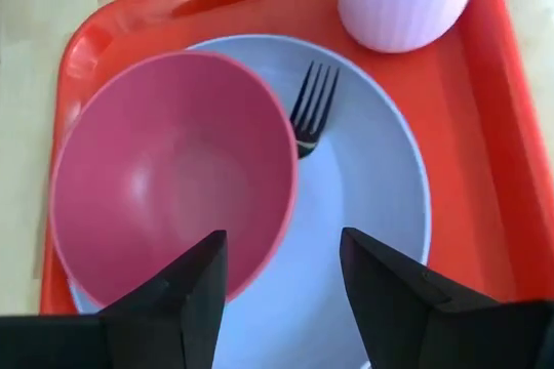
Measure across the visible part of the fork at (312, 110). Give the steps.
True size ≈ 2.5 cm
Opposite edges: (294, 106), (328, 115)
Size in the image = √((328 - 294)² + (115 - 106)²) = 35 px
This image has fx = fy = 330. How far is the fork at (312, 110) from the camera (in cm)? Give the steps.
Depth = focal length × true size / size in the image = 330 × 2.5 / 35 = 23.6 cm
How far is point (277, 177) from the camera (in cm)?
18.6
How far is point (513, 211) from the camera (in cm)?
19.2
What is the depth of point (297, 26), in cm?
26.8
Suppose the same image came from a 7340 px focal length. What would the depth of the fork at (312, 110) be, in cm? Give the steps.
Depth = focal length × true size / size in the image = 7340 × 2.5 / 35 = 524.3 cm
